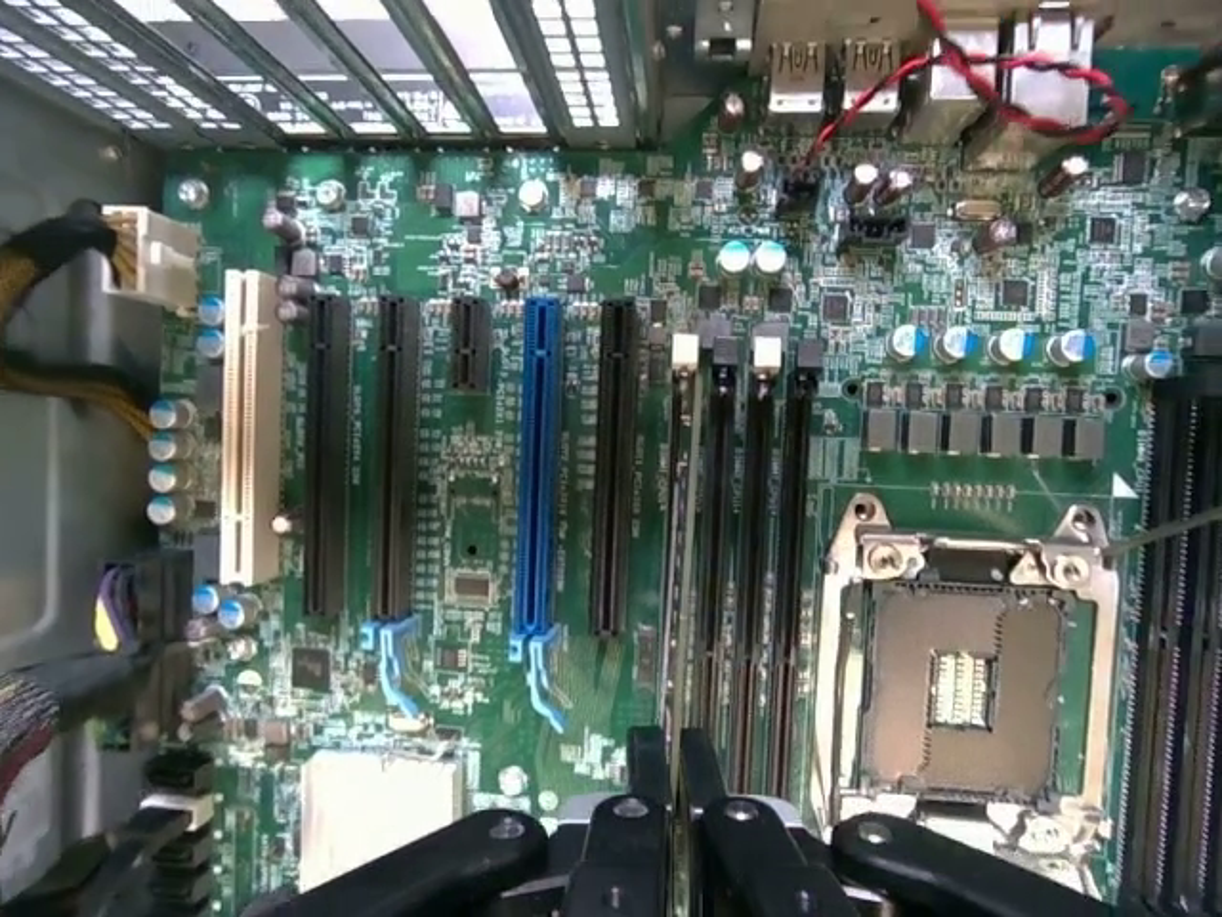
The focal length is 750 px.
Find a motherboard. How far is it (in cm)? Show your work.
Location: (548, 449)
Edges: (155, 495), (1147, 473)
Span in the image = sqrt((1147 - 155)**2 + (495 - 473)**2) = 992 px
Actual span ~ 27.4 cm
Depth = focal length * actual span / span in the image = 750 * 27.4 / 992 = 20.7 cm
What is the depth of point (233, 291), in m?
0.202
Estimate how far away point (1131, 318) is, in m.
0.194
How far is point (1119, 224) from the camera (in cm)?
19.3
